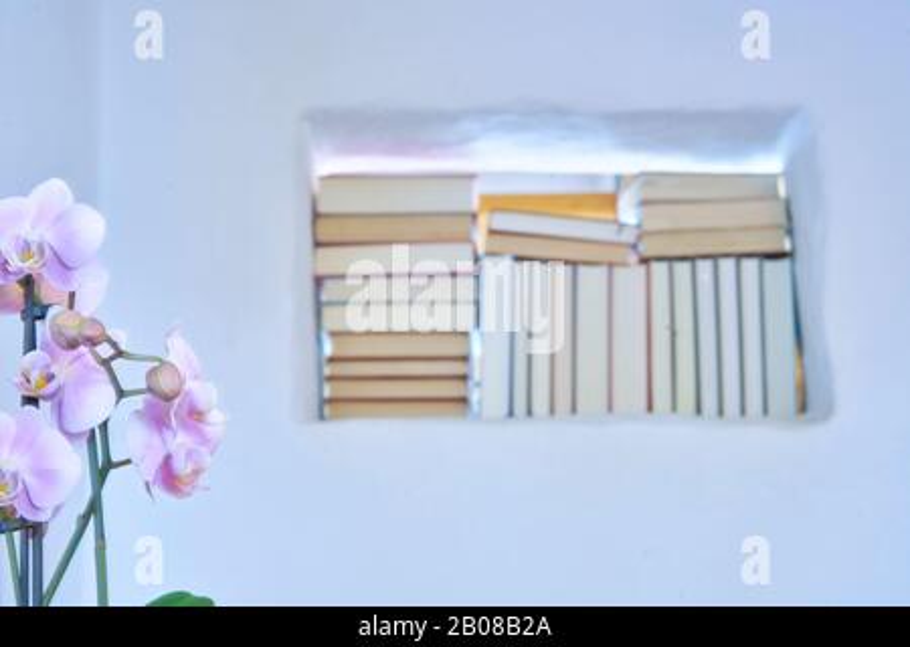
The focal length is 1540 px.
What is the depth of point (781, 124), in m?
1.882
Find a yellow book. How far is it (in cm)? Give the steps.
Position in the image: (547, 207)
Edges: (478, 211), (615, 203)
Apparent size = √((615 - 478)² + (211 - 203)²) = 137 px
True size ≈ 18.4 cm
Depth = focal length · true size / apparent size = 1540 · 18.4 / 137 = 206.8 cm
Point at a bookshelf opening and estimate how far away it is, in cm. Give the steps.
Position in the image: (557, 292)
Edges: (318, 288), (795, 300)
Apparent size = √((795 - 318)² + (300 - 288)²) = 477 px
True size ≈ 59.3 cm
Depth = focal length · true size / apparent size = 1540 · 59.3 / 477 = 191.5 cm
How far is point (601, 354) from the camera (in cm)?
189.9
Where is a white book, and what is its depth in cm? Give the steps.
Position in the image: (496, 336)
Edges: (494, 419), (498, 257)
Apparent size = √((498 - 494)² + (419 - 257)²) = 162 px
True size ≈ 20.0 cm
Depth = focal length · true size / apparent size = 1540 · 20.0 / 162 = 190.1 cm
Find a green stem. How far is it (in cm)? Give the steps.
Position in the image: (98, 522)
Edges: (92, 431), (104, 605)
Apparent size = √((104 - 92)² + (605 - 431)²) = 174 px
True size ≈ 12.7 cm
Depth = focal length · true size / apparent size = 1540 · 12.7 / 174 = 112.4 cm
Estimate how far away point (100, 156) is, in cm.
183.2
